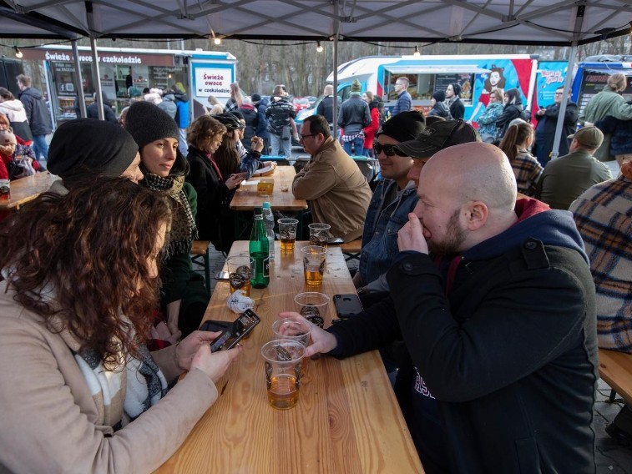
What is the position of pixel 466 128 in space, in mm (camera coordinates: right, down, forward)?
(828, -597, 2357)

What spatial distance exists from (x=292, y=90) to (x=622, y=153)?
77.8 ft

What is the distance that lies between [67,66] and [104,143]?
1433cm

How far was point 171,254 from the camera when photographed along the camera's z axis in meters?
2.70

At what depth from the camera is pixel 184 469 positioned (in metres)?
1.03

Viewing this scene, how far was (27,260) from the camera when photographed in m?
0.98

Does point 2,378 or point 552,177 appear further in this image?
point 552,177

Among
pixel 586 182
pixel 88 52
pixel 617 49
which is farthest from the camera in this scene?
pixel 617 49

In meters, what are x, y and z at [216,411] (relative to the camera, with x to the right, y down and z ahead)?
(-0.29, 0.51, 1.22)

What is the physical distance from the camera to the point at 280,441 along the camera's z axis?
3.66 ft

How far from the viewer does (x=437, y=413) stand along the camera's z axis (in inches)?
56.7

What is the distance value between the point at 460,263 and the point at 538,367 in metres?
0.38

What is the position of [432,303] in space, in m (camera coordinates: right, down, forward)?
(0.32, 0.18, 1.18)

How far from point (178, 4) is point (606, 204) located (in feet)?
17.5

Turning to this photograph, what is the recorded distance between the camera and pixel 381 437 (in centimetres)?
114

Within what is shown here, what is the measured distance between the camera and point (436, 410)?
1.44 meters

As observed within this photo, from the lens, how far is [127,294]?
108 centimetres

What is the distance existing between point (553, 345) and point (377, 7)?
558 centimetres

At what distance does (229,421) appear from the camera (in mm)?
1184

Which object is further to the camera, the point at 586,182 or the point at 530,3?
the point at 530,3

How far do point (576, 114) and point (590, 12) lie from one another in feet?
13.5

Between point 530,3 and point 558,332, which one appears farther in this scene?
point 530,3

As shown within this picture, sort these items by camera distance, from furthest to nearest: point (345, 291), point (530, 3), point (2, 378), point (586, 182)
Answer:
point (530, 3)
point (586, 182)
point (345, 291)
point (2, 378)
